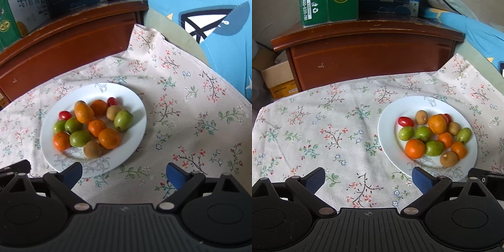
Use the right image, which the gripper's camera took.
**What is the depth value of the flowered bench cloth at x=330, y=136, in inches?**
10.1 in.

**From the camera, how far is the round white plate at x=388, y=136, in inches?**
9.8 in.

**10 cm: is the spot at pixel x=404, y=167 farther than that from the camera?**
Yes.

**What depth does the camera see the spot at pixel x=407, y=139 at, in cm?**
24.1 cm.

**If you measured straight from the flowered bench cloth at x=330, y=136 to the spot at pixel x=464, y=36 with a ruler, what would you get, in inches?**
17.6 in.

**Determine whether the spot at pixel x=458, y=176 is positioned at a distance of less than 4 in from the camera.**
No.

